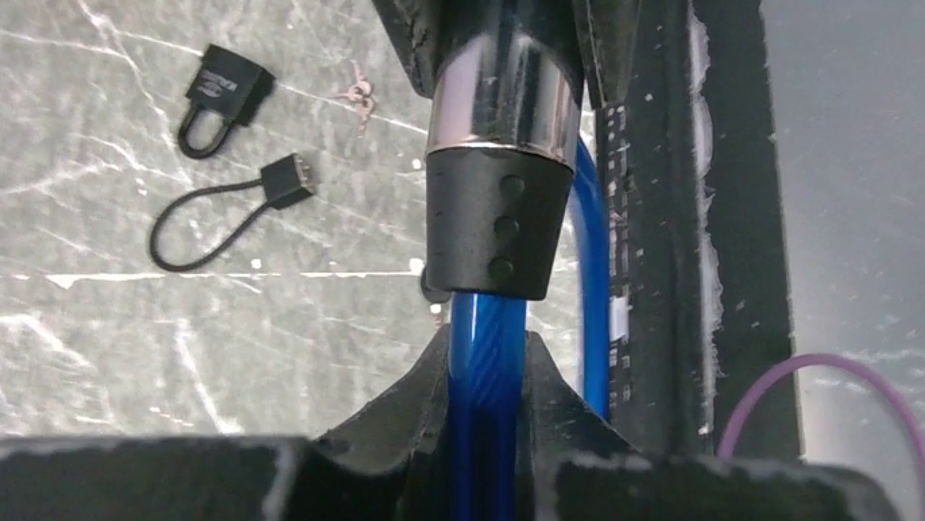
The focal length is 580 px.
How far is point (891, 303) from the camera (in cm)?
37.6
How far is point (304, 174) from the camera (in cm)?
43.7
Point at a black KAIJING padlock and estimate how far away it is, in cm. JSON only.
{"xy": [231, 87], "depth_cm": 44.9}
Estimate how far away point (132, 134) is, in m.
0.478
